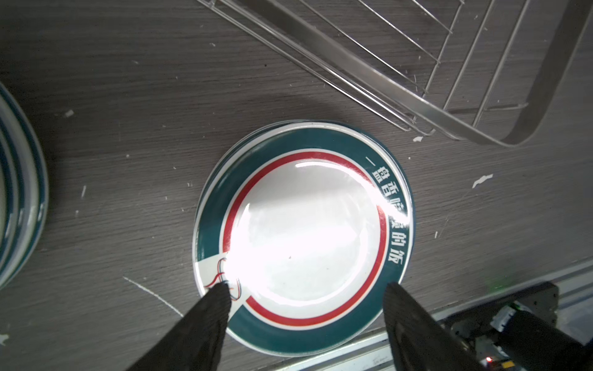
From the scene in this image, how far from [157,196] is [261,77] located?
13.5 cm

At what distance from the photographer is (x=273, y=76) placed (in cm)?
19.2

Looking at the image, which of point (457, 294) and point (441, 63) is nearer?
point (441, 63)

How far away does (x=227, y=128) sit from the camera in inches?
7.42

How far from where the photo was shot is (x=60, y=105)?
158 mm

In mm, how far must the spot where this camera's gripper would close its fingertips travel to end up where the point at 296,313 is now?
108

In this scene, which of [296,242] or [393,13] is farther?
[393,13]

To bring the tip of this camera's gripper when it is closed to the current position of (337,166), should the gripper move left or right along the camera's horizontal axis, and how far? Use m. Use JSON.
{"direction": "right", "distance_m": 0.028}

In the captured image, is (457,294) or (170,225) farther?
(457,294)

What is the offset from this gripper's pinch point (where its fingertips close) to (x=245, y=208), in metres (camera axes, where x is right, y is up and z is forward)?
(-0.045, 0.028, 0.066)

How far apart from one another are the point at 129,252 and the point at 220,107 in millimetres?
143

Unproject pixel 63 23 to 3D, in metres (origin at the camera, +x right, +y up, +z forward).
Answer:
(-0.179, 0.106, 0.153)

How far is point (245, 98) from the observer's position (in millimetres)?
189

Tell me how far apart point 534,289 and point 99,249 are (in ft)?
1.758

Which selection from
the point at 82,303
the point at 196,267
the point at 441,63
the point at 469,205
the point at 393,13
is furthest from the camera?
the point at 469,205

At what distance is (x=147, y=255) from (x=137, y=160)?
0.080m

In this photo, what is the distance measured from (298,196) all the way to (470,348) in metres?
0.322

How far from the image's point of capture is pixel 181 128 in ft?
0.589

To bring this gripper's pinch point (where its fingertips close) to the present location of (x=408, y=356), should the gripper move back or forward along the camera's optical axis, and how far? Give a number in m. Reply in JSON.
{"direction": "back", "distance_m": 0.017}

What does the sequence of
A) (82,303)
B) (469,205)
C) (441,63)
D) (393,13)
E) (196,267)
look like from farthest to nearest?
1. (469,205)
2. (441,63)
3. (393,13)
4. (82,303)
5. (196,267)

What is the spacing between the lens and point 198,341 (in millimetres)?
70

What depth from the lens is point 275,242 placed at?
0.577 feet

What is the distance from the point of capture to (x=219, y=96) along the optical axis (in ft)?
0.602

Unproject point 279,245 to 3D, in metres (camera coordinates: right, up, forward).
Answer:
(-0.021, -0.055, 0.177)

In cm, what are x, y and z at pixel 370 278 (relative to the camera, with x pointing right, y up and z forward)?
(6.0, -8.6, 18.9)

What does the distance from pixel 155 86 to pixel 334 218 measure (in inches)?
7.25

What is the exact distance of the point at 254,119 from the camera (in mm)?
193
